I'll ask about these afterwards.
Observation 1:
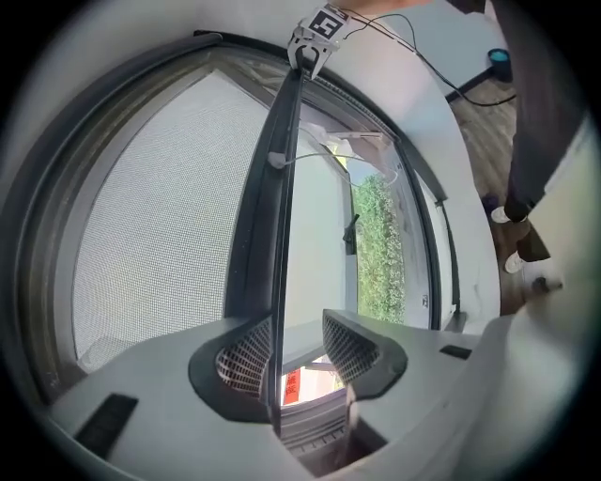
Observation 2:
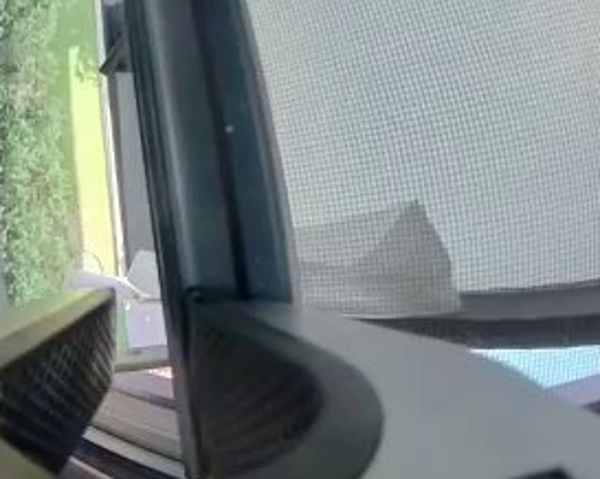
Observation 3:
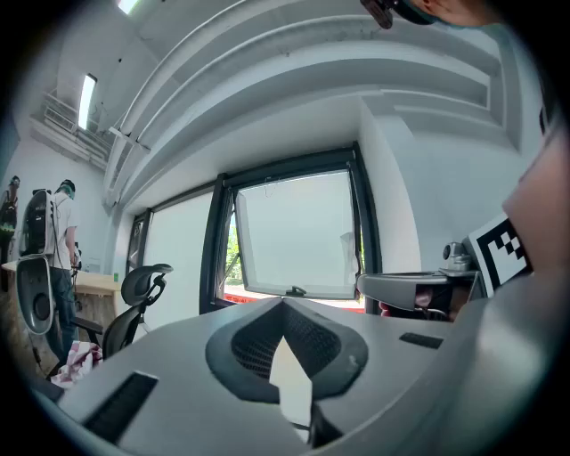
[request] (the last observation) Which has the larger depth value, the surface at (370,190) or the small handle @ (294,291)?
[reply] small handle @ (294,291)
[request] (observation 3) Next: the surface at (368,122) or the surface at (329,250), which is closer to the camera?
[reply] surface at (368,122)
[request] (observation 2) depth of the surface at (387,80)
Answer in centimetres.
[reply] 27.9
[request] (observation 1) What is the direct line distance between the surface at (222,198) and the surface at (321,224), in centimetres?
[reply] 33.6
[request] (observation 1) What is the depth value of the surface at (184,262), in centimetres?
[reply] 19.6
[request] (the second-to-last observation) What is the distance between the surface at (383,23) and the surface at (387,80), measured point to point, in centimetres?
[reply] 5.0
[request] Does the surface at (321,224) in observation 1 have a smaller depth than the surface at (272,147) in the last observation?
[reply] yes
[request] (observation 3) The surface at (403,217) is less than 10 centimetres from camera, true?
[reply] no
